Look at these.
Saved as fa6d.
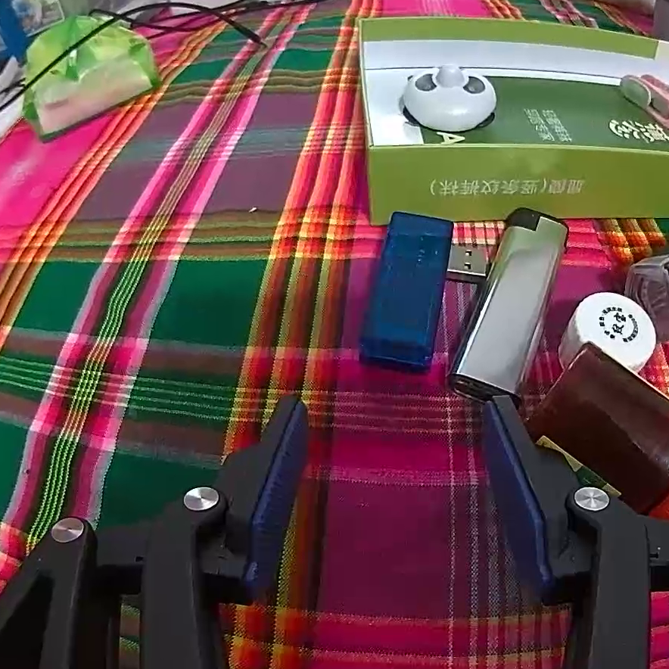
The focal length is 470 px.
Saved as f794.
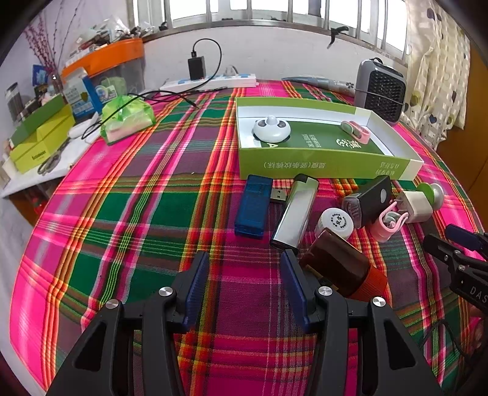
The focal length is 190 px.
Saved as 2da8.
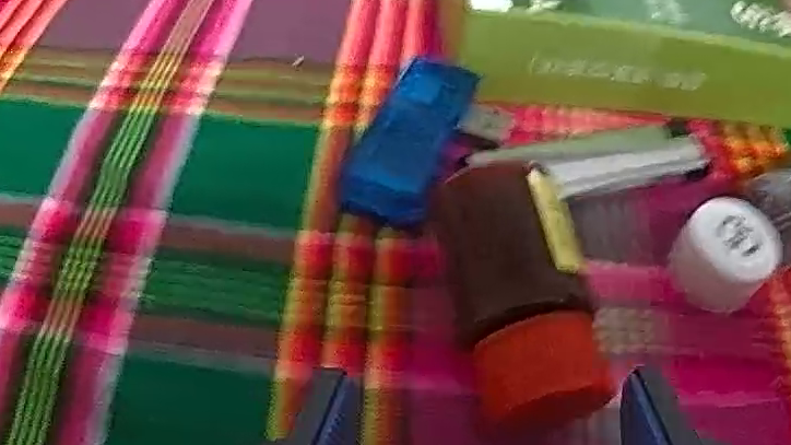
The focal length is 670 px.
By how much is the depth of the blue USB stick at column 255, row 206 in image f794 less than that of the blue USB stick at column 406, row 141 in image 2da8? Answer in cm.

3.6 cm.

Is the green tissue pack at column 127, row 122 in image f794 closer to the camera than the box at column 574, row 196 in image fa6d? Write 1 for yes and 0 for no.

0

